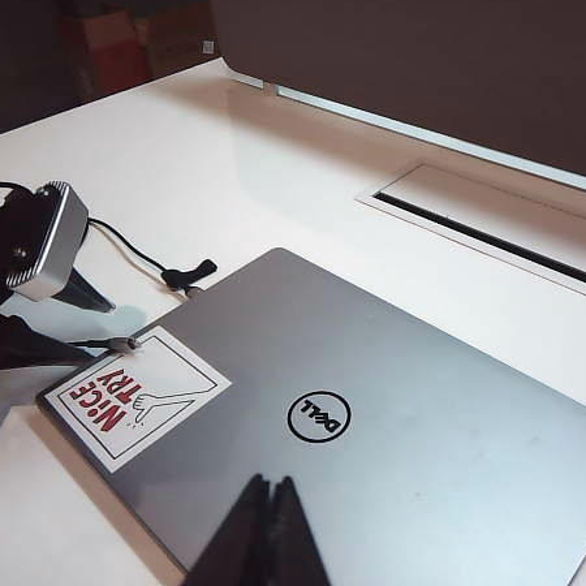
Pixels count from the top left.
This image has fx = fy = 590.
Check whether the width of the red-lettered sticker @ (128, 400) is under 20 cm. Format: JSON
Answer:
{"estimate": true}
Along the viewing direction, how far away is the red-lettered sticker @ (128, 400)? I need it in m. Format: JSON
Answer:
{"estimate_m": 0.392}
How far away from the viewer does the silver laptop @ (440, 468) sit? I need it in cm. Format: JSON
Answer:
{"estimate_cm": 33.8}
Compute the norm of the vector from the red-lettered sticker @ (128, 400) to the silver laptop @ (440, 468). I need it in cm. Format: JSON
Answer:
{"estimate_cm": 20.5}
